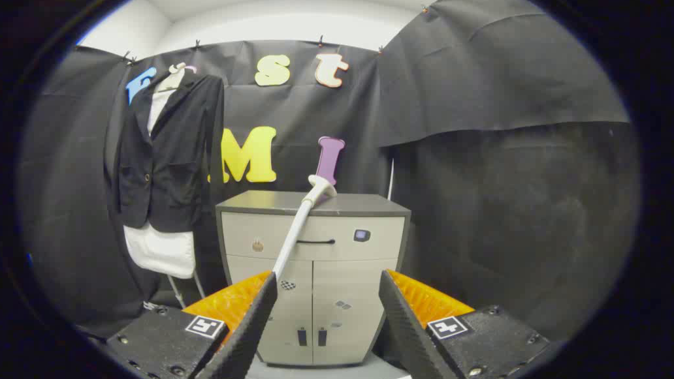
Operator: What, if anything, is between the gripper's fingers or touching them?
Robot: Possibly a long white rod-like object
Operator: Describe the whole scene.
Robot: A two-fingered gripper with orange parts and black-and-white markers faces a pale cabinet with a grey top, with a long white stick-like object in front of it. A dark jacket hangs on the left against black sheeting. Colourful letters, including a yellow M, decorate the backdrop.
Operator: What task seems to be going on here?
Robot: The gripper seems to be approaching or handling a long white stick-like object in front of a cabinet.
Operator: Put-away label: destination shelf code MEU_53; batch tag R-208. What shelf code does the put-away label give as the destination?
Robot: MEU_53
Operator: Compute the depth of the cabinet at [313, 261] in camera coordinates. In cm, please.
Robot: 55.0
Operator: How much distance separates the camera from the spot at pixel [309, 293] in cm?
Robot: 56.1
